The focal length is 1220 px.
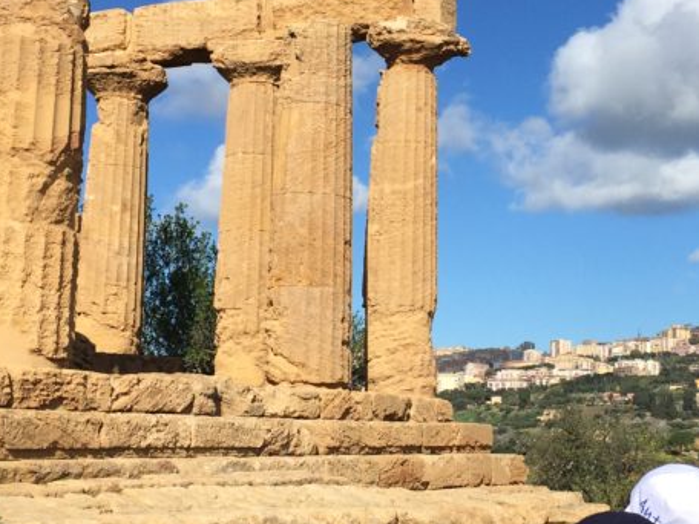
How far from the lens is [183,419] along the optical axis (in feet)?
38.3

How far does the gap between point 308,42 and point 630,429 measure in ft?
71.3

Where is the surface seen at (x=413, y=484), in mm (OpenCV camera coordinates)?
(753, 2584, 14460)

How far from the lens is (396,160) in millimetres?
17584

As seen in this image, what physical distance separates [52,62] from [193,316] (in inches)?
782

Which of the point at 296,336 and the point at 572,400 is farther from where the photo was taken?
the point at 572,400

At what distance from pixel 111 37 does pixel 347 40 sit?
13.0ft

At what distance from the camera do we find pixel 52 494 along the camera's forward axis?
9.38 meters

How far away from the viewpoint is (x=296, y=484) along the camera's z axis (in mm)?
11743

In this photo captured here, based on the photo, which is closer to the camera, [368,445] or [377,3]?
[368,445]

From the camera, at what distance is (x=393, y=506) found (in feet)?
37.4

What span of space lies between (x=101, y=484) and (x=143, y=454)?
121cm

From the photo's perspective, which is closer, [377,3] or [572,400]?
[377,3]

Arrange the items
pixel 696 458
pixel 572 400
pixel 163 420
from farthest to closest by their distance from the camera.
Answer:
pixel 572 400 > pixel 696 458 > pixel 163 420

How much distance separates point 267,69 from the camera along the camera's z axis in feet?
60.0

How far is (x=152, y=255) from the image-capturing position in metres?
32.4

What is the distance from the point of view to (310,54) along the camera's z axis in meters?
17.1

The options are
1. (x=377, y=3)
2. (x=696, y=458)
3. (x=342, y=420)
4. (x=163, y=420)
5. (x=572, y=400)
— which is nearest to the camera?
(x=163, y=420)

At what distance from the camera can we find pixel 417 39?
17028 millimetres

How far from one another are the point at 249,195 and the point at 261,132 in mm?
977

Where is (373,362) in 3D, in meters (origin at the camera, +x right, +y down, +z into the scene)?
(0.35, 1.41, 17.53)

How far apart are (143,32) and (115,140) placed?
1.71 metres

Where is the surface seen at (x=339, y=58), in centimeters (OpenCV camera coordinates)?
(-14, -284, 1703)
